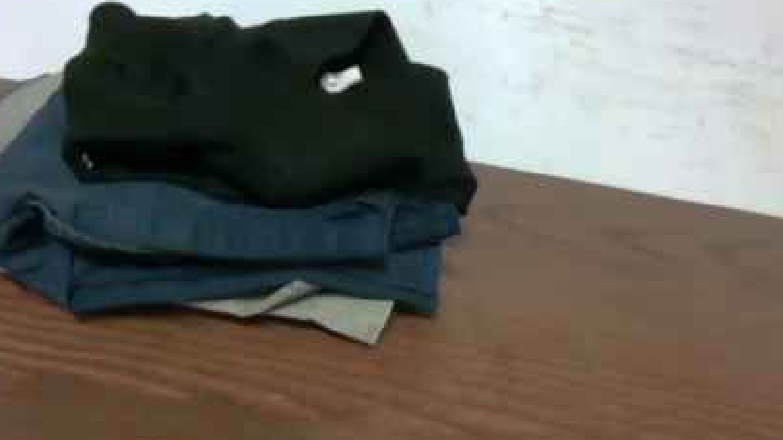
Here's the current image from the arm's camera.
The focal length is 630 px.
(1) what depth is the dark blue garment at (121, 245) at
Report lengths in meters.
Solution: 0.308 meters.
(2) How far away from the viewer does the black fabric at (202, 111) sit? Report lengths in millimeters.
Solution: 350 millimeters.
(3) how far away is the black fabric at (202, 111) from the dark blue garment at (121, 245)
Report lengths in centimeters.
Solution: 8.9 centimeters.
